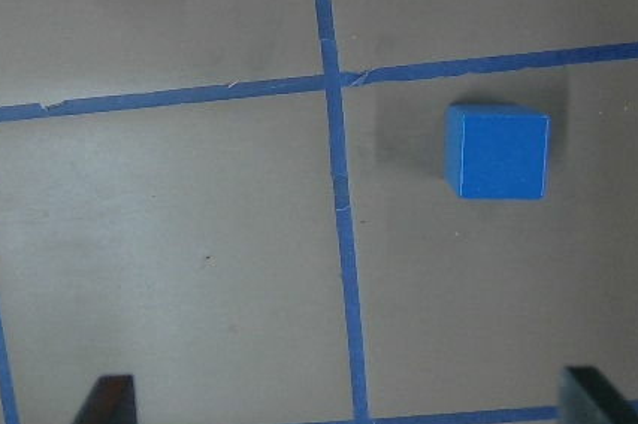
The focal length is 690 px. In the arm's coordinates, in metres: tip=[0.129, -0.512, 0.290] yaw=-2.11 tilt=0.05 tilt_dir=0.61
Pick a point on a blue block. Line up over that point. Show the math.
Blue block: at (495, 144)
Going straight down, the gripper lands at: (333, 183)
Offset right in the image ≈ 0.092 m
Offset up in the image ≈ 0.029 m
Image right, in the arm's axes = (cos(yaw), sin(yaw)) = (cos(-2.11), sin(-2.11)) = (-0.513, -0.858)
Image up, in the arm's axes = (-sin(yaw), cos(yaw)) = (0.858, -0.513)
Move = offset right × image right + offset up × image up = 0.092 × (-0.513, -0.858) + 0.029 × (0.858, -0.513) = (-0.022, -0.094) m
Target = tip + move = (0.129, -0.512) + (-0.022, -0.094) = (0.107, -0.606) m
Length of the move = √((-0.022)² + (-0.094)²) = 0.097 m
Lined up before the move (within 0.02 m)? 0.097 ≥ 0.02, so no
